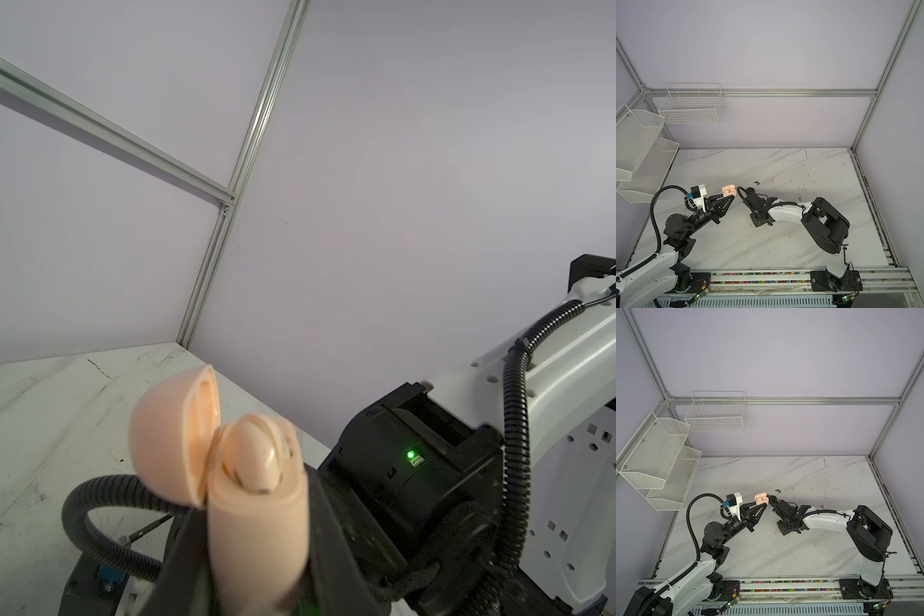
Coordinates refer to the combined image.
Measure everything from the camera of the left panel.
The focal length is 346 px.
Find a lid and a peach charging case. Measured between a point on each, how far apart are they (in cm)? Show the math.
Lid: at (175, 431), depth: about 7.4 cm
Peach charging case: at (258, 522), depth: about 6.6 cm
Difference in the image plane: about 2.2 cm
Depth difference = 7.4 - 6.6 = 0.8 cm
Total distance = sqrt(difference in the image plane^2 + depth difference^2) = sqrt(2.2^2 + 0.8^2) = 2.3 cm
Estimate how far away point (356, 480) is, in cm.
20.9
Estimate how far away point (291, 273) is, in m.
0.857
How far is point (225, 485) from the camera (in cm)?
7.2
